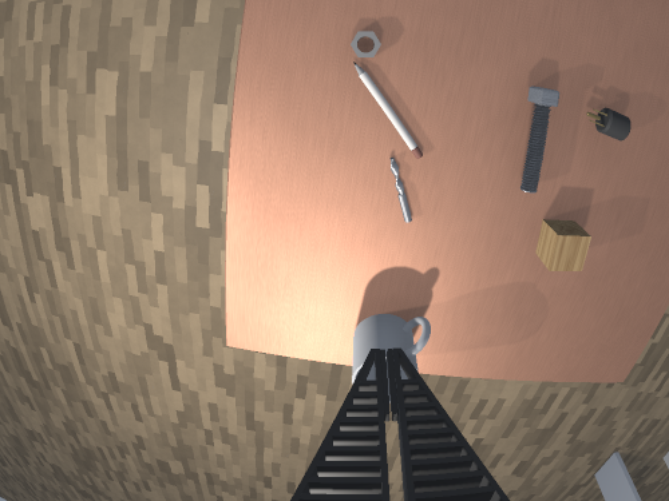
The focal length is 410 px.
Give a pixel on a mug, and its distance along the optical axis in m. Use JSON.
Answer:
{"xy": [387, 337], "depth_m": 0.467}

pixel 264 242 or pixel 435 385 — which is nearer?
pixel 264 242

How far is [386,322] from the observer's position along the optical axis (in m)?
0.493

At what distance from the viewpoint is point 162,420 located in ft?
5.988

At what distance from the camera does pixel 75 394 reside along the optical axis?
182.8 cm

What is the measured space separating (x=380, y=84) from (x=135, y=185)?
1135 millimetres

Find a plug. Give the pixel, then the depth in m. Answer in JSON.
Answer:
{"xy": [612, 123], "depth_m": 0.347}

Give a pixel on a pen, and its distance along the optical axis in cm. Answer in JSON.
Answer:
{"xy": [388, 111], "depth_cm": 38.9}

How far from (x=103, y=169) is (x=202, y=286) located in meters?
0.551

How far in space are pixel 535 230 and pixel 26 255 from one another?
1874 mm

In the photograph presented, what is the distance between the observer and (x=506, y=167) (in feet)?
1.355

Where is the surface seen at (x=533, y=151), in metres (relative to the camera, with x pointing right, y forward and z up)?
(0.205, 0.380, 0.103)

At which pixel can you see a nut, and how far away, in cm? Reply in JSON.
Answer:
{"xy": [365, 35], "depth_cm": 35.1}

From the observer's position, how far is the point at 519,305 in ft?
1.617

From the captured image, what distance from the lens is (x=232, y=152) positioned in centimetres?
42.7

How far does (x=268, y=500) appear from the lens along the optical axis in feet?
6.956

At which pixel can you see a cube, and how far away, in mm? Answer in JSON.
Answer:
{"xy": [562, 245], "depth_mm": 401}

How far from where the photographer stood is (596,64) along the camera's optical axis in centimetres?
34.8

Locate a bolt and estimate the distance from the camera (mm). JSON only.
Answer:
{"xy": [538, 135], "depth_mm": 372}

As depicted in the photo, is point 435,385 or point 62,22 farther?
point 435,385

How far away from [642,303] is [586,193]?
0.746ft

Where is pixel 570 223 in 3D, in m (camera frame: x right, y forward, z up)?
(0.278, 0.426, 0.031)

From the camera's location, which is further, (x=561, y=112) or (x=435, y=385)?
(x=435, y=385)
